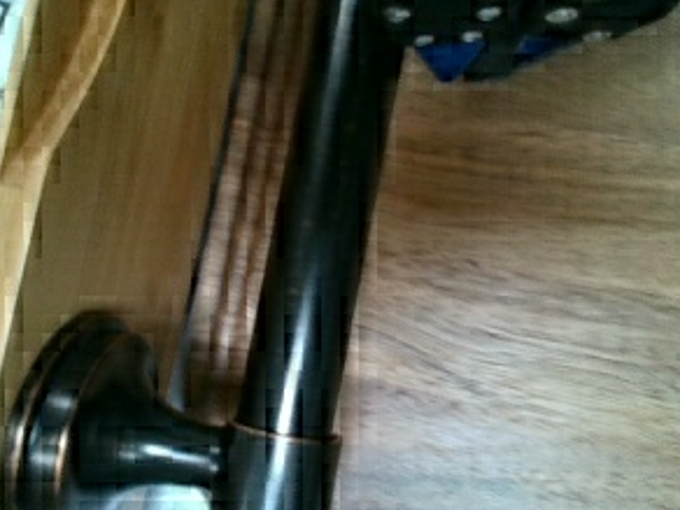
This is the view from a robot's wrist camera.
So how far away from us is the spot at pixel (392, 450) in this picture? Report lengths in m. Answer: 0.217 m
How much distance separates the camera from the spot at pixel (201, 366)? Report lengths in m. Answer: 0.229 m
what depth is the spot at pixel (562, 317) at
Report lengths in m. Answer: 0.214 m
